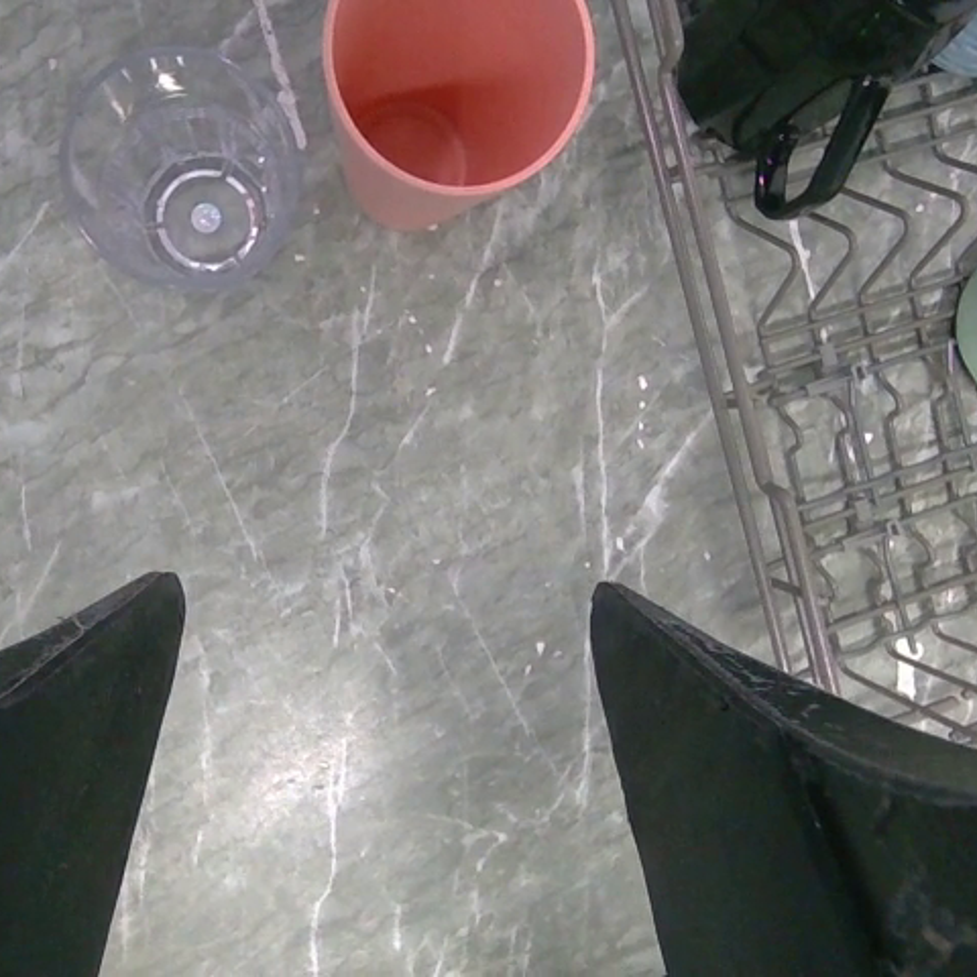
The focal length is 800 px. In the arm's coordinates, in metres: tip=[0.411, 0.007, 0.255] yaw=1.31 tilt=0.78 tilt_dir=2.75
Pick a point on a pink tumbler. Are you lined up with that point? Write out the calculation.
Pink tumbler: pixel (454, 102)
Spot straight below the gripper: (336, 484)
Error right in the image: about 0.052 m
Error up in the image: about 0.173 m
Image right, in the arm's axes = (cos(yaw), sin(yaw)) = (cos(1.31), sin(1.31)) = (0.258, 0.966)
Image up, in the arm's axes = (-sin(yaw), cos(yaw)) = (-0.966, 0.258)
Move = error right * image right + error up * image up = 0.052 * (0.258, 0.966) + 0.173 * (-0.966, 0.258) = (-0.154, 0.095) m
Goal = tip + move = (0.411, 0.007) + (-0.154, 0.095) = (0.257, 0.102) m
Distance to move = sqrt((-0.154)^2 + 0.095^2) = 0.181 m
Lined up (within 0.02 m)? 0.181 >= 0.02, so no
